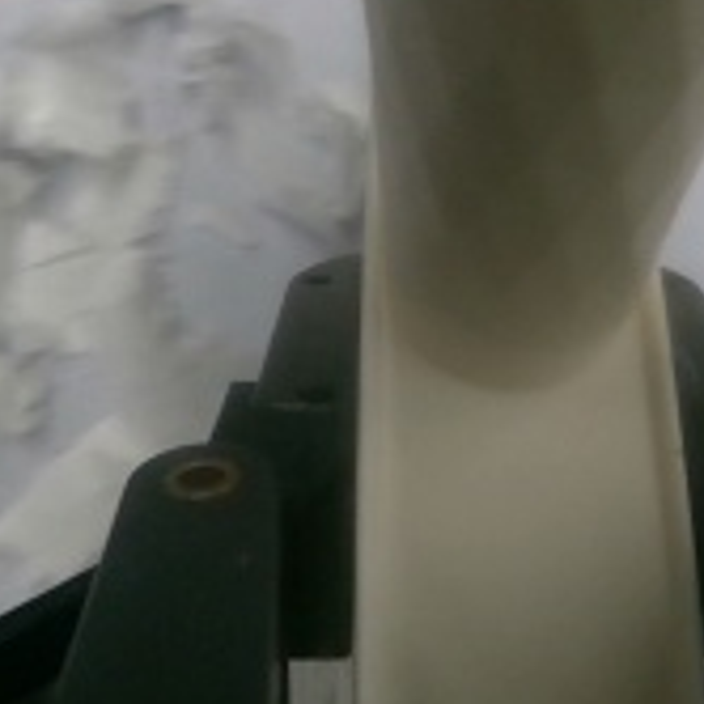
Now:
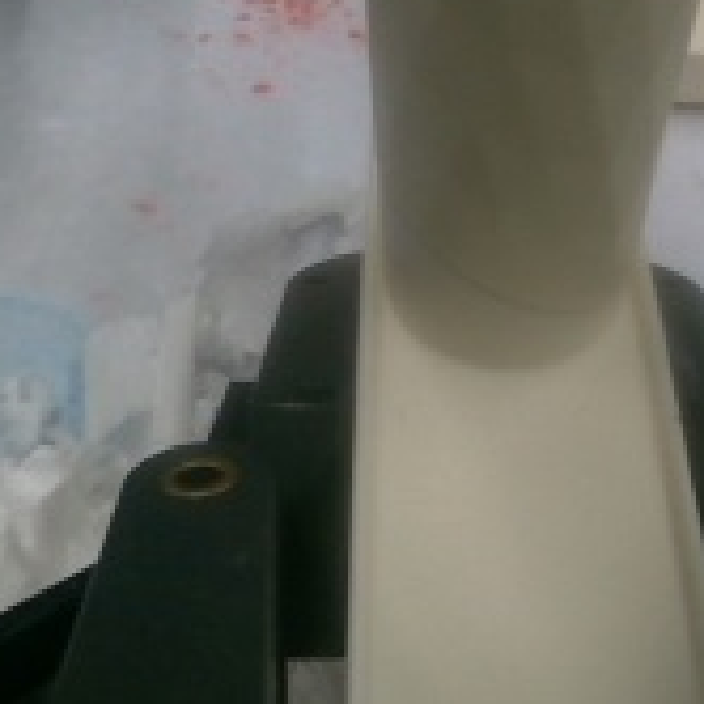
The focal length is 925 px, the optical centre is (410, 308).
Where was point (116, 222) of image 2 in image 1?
out of view
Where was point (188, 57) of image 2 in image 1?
out of view
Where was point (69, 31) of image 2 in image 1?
out of view
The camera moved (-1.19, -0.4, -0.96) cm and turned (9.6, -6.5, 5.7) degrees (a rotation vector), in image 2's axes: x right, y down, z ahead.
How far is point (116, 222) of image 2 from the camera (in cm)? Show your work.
Same point in image 1: out of view, so can't triangulate
Depth ≈ 18.4 cm
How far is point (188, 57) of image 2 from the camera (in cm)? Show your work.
Same point in image 1: out of view, so can't triangulate
Depth ≈ 21.6 cm
